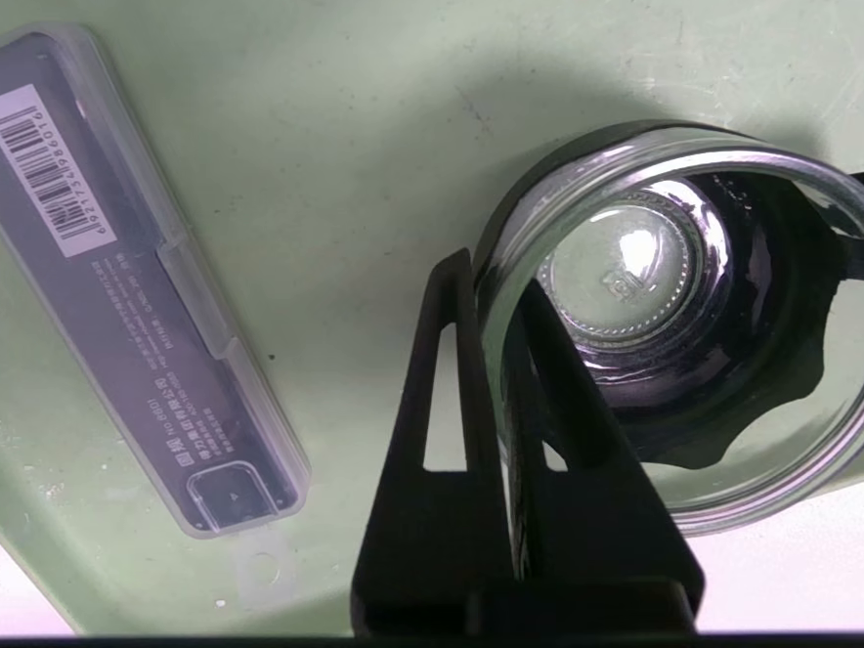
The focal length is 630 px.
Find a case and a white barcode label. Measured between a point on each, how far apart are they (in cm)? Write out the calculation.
Case: at (108, 277), depth ~ 13.8 cm
White barcode label: at (46, 171), depth ~ 12.9 cm
Difference across the image ~ 2.3 cm
Depth difference = 13.8 - 12.9 = 0.9 cm
Distance = sqrt(difference across the image**2 + depth difference**2) = sqrt(2.3**2 + 0.9**2) = 2.5 cm
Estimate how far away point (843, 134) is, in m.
0.143
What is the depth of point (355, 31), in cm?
13.4
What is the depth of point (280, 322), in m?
0.158
